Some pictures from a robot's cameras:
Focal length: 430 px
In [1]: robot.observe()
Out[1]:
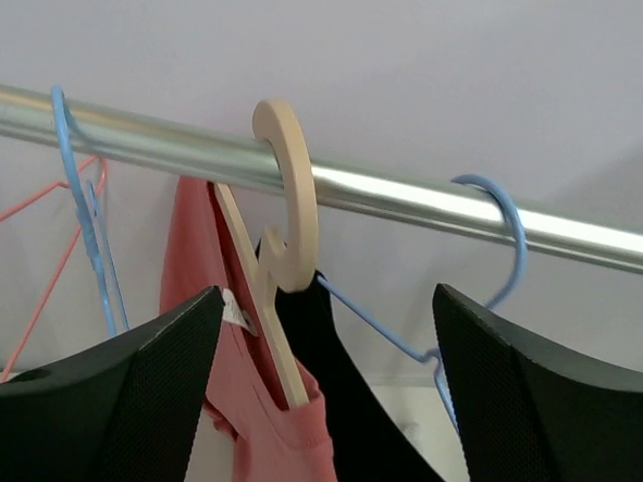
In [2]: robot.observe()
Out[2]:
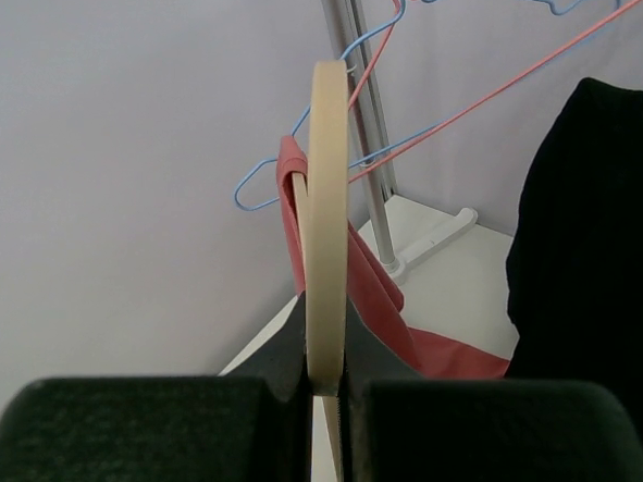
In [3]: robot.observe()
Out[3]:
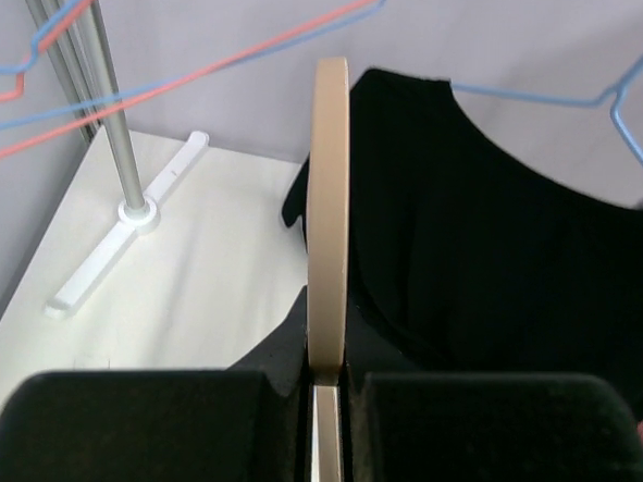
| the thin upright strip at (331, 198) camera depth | 8 cm |
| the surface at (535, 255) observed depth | 34 cm |
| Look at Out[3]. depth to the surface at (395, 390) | 3 cm |
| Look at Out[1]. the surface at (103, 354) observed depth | 9 cm |
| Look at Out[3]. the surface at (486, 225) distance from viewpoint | 36 cm |
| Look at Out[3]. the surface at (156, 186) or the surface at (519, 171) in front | the surface at (519, 171) |
